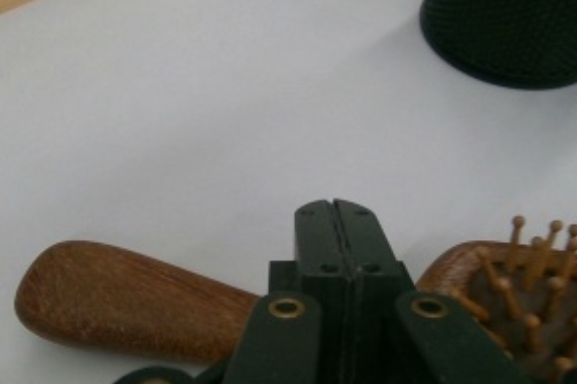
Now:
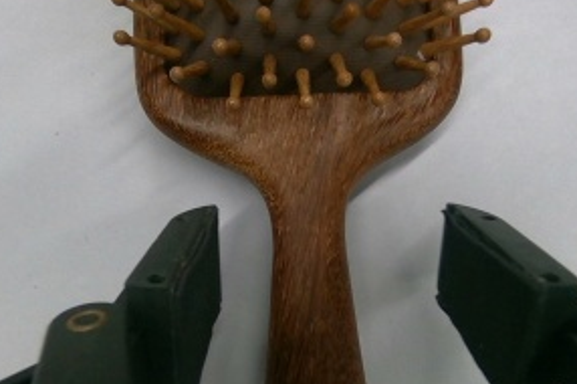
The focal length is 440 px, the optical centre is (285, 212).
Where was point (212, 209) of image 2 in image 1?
out of view
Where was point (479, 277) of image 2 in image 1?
on the gripper
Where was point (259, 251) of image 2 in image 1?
out of view
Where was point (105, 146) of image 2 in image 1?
out of view
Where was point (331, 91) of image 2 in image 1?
out of view
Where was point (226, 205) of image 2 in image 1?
out of view
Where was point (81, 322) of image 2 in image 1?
on the gripper
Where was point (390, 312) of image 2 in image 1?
out of view
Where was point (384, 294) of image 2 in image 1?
out of view
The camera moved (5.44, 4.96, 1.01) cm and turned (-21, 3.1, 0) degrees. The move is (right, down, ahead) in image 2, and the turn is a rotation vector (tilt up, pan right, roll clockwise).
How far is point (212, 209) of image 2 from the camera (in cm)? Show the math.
Same point in image 1: out of view, so can't triangulate
Estimated depth ≈ 9.5 cm
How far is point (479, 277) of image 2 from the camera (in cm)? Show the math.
Same point in image 1: it moves with the camera, so can't triangulate
Estimated depth ≈ 8.0 cm
